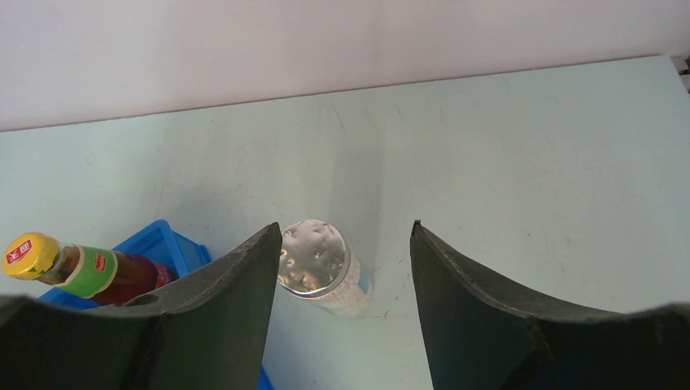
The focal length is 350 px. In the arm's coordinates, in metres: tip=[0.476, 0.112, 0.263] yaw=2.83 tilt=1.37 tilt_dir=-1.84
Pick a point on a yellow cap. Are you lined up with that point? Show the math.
Yellow cap: pixel (32, 249)
Where the gripper would land if lowered vertically: (394, 316)
Offset right in the picture ≈ -0.234 m
Offset up in the picture ≈ 0.025 m
Picture right, in the arm's axes = (cos(yaw), sin(yaw)) = (cos(2.83), sin(2.83)) = (-0.952, 0.307)
Picture up, in the arm's axes = (-sin(yaw), cos(yaw)) = (-0.307, -0.952)
Move = offset right × picture right + offset up × picture up = -0.234 × (-0.952, 0.307) + 0.025 × (-0.307, -0.952) = (0.215, -0.096) m
Target = tip + move = (0.476, 0.112) + (0.215, -0.096) = (0.691, 0.016) m
Distance to move = √(0.215² + (-0.096)²) = 0.235 m
Lined up (within 0.02 m)? 0.235 ≥ 0.02, so no
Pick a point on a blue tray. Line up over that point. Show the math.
Blue tray: pixel (156, 243)
Where the gripper would land if lowered vertically: (394, 316)
Offset right in the picture ≈ -0.244 m
Offset up in the picture ≈ 0.072 m
Picture right, in the arm's axes = (cos(yaw), sin(yaw)) = (cos(2.83), sin(2.83)) = (-0.952, 0.307)
Picture up, in the arm's axes = (-sin(yaw), cos(yaw)) = (-0.307, -0.952)
Move = offset right × picture right + offset up × picture up = -0.244 × (-0.952, 0.307) + 0.072 × (-0.307, -0.952) = (0.210, -0.143) m
Target = tip + move = (0.476, 0.112) + (0.210, -0.143) = (0.686, -0.031) m
Distance to move = √(0.210² + (-0.143)²) = 0.254 m
Lined up before moving (within 0.02 m)? 0.254 ≥ 0.02, so no
